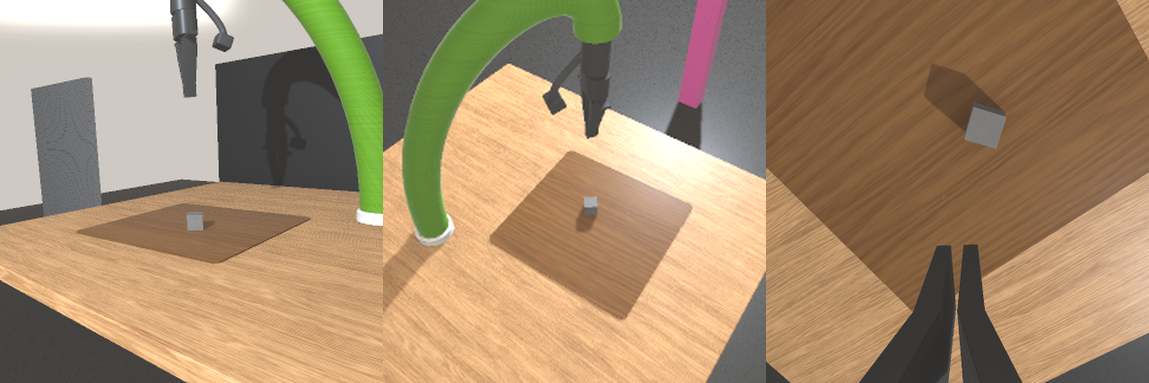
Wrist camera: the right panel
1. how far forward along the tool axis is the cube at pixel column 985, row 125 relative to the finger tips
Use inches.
Around 9.2 inches forward.
